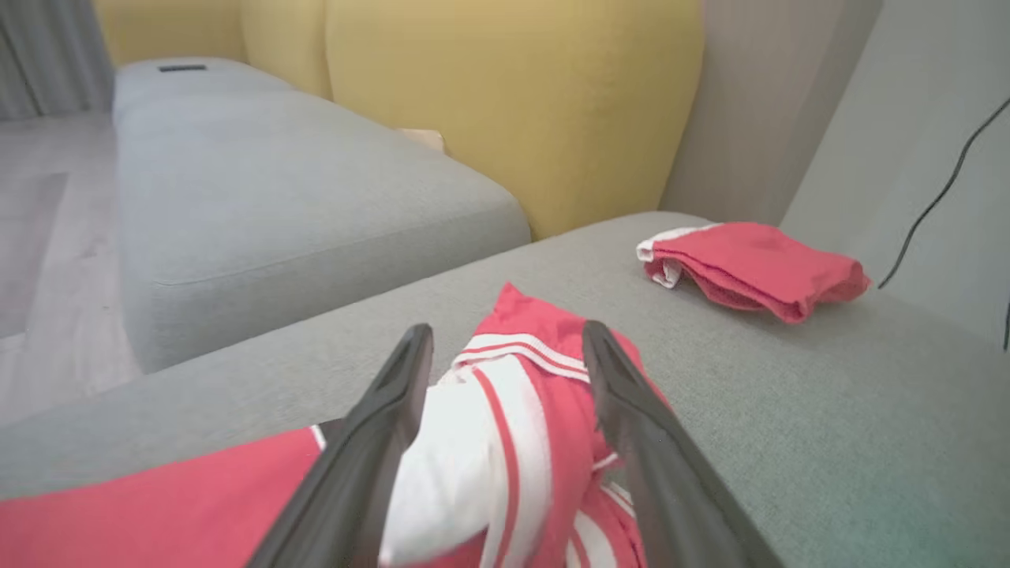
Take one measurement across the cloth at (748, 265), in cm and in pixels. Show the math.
Actual span ≈ 20.2 cm
Endpoints: (647, 239), (858, 295)
Apparent span = √((858 - 647)² + (295 - 239)²) = 218 px
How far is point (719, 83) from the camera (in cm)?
70.0
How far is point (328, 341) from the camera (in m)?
0.281
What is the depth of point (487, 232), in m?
0.620
